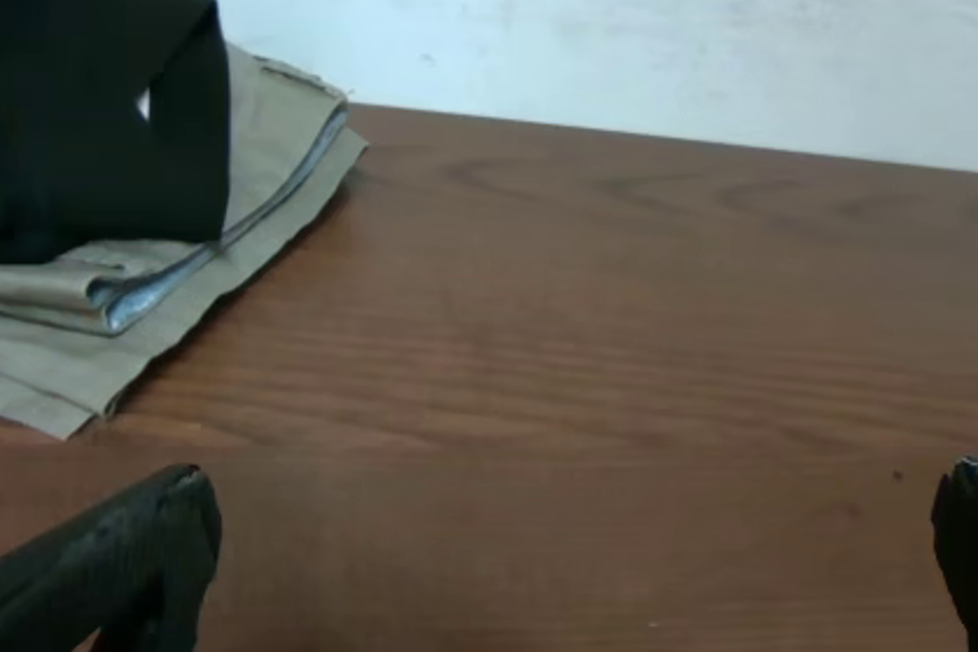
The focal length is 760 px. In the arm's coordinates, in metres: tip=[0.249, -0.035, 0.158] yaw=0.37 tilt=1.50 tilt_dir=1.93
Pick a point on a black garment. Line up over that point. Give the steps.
Black garment: at (1, 43)
Spot straight below the gripper: below the picture
Offset right in the picture ≈ -0.246 m
Offset up in the picture ≈ 0.263 m
Picture right, in the arm's axes = (cos(yaw), sin(yaw)) = (cos(0.37), sin(0.37)) = (0.932, 0.362)
Picture up, in the arm's axes = (-sin(yaw), cos(yaw)) = (-0.362, 0.932)
Move = offset right × picture right + offset up × picture up = -0.246 × (0.932, 0.362) + 0.263 × (-0.362, 0.932) = (-0.324, 0.156) m
Goal = tip + move = (0.249, -0.035) + (-0.324, 0.156) = (-0.075, 0.121) m
Distance to move = √((-0.324)² + 0.156²) = 0.360 m
Lined up before the move (within 0.02 m)? 0.360 ≥ 0.02, so no
